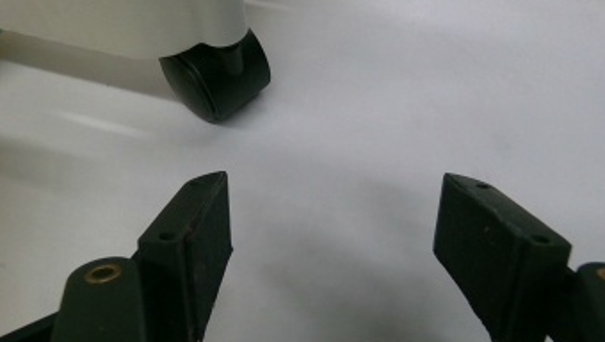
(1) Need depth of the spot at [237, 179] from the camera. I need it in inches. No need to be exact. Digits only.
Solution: 6
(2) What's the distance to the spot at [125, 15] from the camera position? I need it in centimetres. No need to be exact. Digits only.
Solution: 11
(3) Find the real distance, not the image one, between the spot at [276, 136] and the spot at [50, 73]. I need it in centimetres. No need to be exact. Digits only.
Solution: 11
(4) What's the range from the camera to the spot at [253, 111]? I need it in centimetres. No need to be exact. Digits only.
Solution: 16
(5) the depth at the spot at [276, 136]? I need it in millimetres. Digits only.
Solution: 151
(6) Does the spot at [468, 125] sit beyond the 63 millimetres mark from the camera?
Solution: yes
